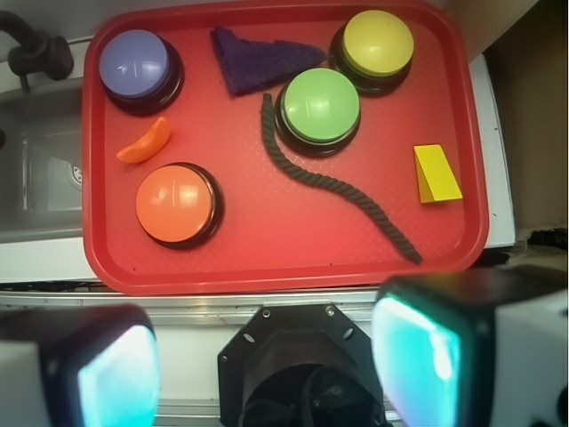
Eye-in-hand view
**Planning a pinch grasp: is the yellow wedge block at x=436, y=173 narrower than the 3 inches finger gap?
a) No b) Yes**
b) Yes

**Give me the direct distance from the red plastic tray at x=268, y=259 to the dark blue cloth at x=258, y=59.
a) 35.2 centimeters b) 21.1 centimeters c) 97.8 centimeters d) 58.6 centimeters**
b) 21.1 centimeters

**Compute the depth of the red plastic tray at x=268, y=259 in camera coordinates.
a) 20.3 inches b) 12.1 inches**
b) 12.1 inches

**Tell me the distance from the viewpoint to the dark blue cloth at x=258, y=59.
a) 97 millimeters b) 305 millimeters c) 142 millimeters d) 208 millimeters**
b) 305 millimeters

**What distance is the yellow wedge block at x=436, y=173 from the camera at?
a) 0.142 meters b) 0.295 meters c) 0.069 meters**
b) 0.295 meters

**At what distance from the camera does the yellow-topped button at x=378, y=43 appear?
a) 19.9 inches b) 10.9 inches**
b) 10.9 inches

